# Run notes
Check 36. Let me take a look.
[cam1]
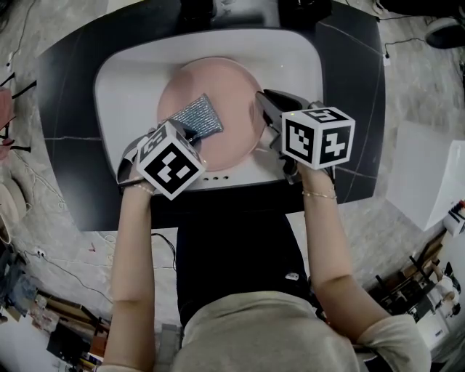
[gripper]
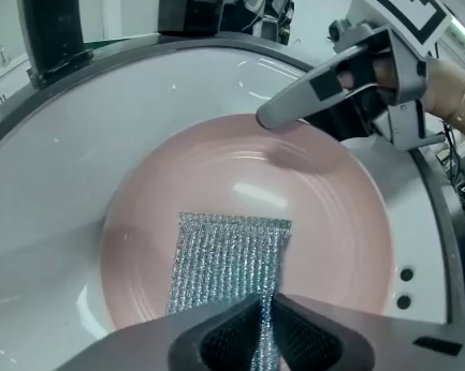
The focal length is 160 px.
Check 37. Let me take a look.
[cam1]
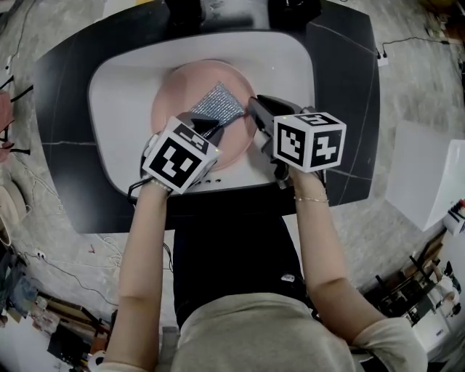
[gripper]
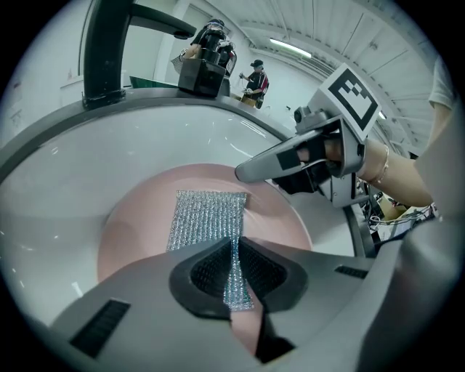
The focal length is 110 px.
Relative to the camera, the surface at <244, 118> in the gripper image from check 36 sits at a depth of 0.155 m.
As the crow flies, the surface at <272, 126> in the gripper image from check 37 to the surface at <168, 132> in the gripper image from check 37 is 0.187 m.
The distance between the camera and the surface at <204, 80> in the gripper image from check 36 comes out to 0.212 m.
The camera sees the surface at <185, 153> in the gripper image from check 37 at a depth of 0.179 m.
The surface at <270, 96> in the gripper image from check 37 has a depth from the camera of 3.212 m.
